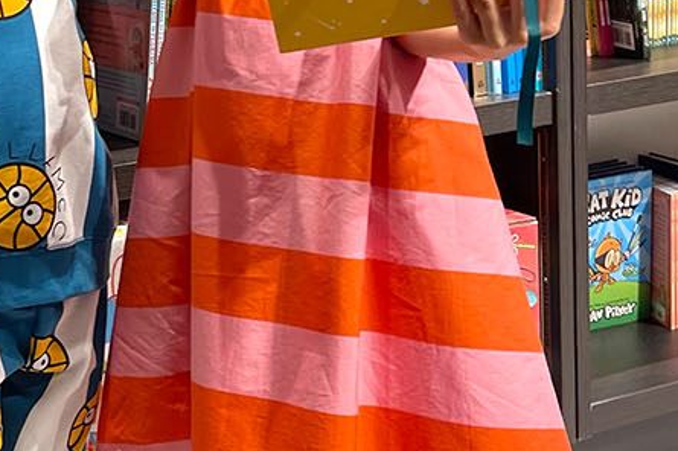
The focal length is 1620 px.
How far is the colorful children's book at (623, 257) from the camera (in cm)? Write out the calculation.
Edges: (619, 163), (619, 326)
Physical size ≈ 24.4 cm
Size in the image = 326 − 163 = 163 px
Distance from the camera = focal length × physical size ÷ size in the image = 1620 × 24.4 ÷ 163 = 242.5 cm
